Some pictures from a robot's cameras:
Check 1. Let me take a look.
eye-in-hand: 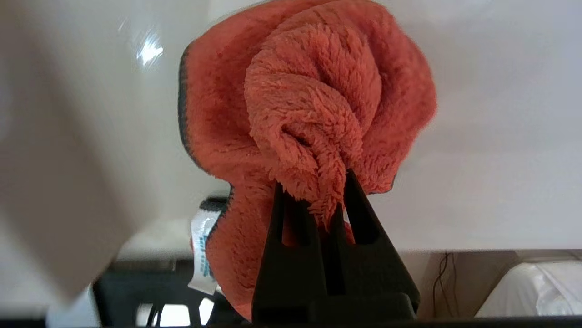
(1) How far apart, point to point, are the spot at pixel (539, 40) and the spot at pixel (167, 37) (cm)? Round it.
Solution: 22 cm
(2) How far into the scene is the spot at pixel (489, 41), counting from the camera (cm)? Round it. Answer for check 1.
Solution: 17 cm
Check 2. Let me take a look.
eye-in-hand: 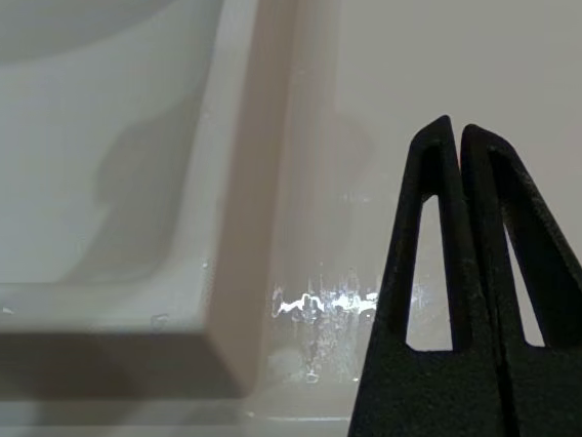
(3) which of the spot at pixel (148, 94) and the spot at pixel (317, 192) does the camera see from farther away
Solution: the spot at pixel (148, 94)
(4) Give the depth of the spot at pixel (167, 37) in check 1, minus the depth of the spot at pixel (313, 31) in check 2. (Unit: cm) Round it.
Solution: -16 cm
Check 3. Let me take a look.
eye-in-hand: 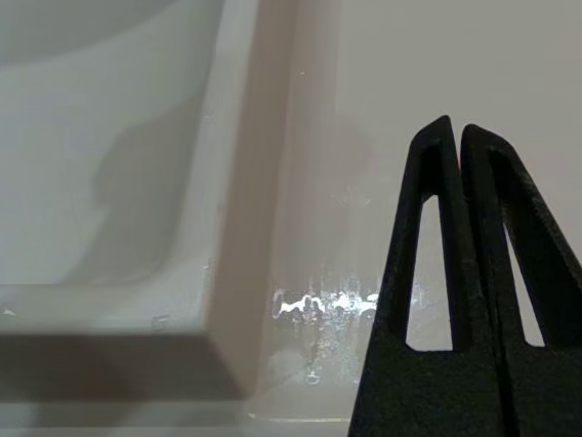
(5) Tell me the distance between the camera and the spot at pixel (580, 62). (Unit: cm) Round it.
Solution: 30 cm
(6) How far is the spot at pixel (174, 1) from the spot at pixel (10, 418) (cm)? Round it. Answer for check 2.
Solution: 23 cm
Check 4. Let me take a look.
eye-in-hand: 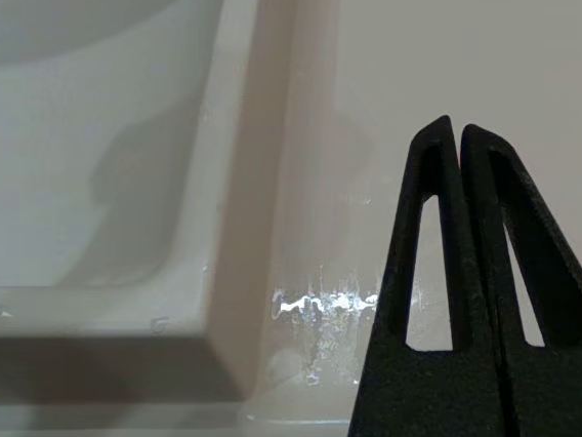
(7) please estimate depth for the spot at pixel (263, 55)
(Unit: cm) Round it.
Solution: 29 cm
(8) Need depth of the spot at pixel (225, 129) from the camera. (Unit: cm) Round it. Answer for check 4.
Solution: 25 cm
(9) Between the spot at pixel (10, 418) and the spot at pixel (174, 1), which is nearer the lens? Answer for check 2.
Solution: the spot at pixel (10, 418)
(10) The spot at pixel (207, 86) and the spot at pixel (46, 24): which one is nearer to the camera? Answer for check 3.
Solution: the spot at pixel (207, 86)
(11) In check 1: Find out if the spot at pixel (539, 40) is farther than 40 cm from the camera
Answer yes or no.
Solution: no
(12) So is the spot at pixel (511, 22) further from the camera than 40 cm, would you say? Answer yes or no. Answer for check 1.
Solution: no
